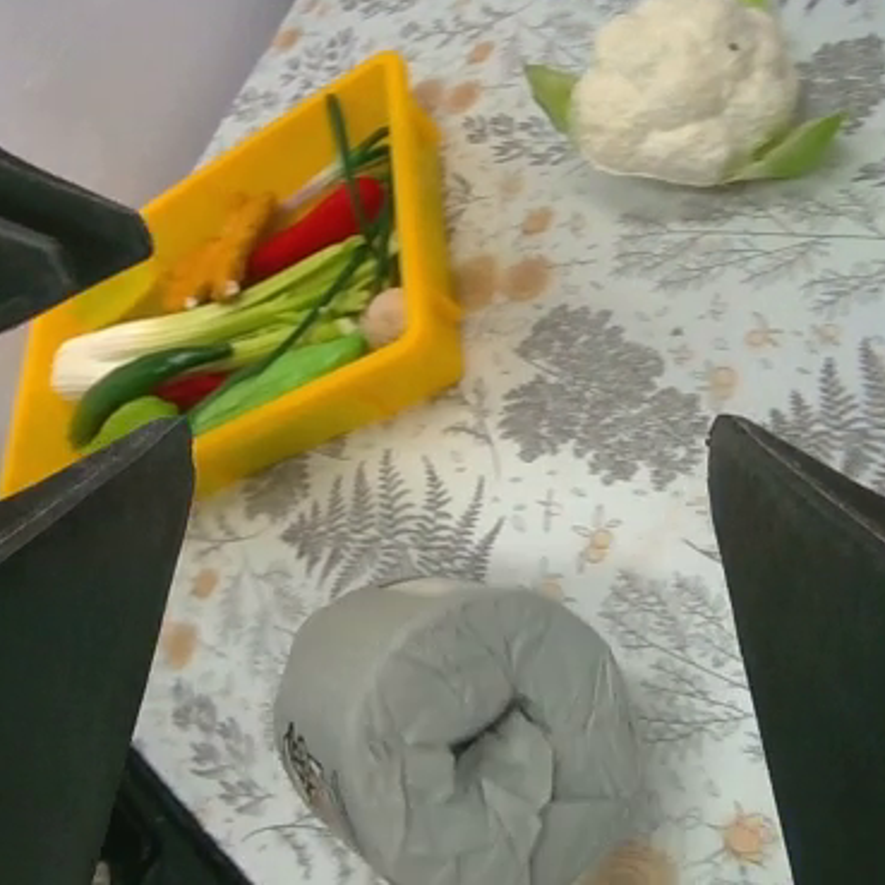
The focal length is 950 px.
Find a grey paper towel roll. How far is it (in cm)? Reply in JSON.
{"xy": [452, 715], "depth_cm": 32.1}
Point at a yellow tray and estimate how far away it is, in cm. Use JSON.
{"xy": [289, 152], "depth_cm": 67.3}
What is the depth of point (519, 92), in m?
0.63
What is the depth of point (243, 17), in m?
0.89
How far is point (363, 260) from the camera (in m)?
0.61
